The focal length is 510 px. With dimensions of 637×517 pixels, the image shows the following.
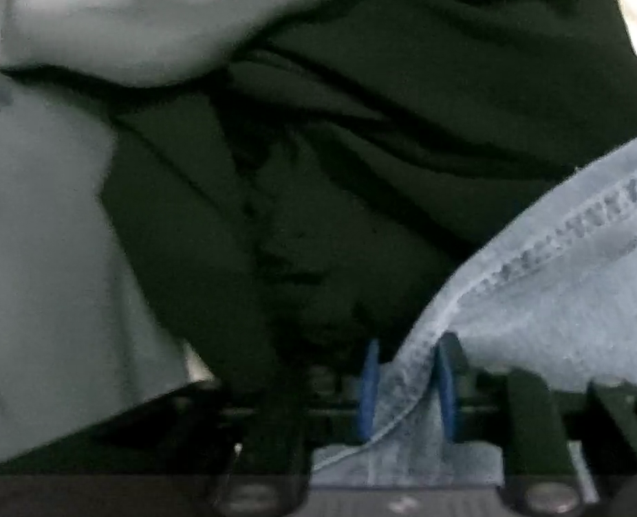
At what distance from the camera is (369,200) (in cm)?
20.8

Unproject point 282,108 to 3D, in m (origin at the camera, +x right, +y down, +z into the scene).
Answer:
(-0.017, -0.064, 0.216)

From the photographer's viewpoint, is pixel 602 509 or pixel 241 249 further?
pixel 241 249

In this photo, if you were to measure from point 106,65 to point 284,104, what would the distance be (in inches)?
3.38

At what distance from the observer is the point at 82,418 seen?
0.209m

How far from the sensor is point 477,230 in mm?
185

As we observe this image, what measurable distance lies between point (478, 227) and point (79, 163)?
0.188 meters

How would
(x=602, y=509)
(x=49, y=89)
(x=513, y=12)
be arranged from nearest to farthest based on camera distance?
(x=602, y=509), (x=513, y=12), (x=49, y=89)

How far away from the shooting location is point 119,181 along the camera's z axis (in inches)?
8.98

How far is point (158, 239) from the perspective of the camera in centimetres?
22.0

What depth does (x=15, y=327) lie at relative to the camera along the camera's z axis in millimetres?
195

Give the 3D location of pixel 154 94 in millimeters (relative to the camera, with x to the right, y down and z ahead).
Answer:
(-83, -77, 233)

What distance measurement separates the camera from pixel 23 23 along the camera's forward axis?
0.190 m

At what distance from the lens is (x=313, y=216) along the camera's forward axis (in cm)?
21.6

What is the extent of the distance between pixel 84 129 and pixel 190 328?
0.375 feet

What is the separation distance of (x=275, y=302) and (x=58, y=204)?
0.114 metres

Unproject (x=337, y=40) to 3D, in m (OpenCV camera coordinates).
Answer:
(0.006, -0.090, 0.199)

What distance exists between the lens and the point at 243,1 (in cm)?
19.6

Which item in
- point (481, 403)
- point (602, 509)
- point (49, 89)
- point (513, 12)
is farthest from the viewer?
point (49, 89)

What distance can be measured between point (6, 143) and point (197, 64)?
0.334 feet

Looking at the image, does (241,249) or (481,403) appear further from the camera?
(241,249)

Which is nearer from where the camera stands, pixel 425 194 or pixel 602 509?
pixel 602 509

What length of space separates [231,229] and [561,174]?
136 mm
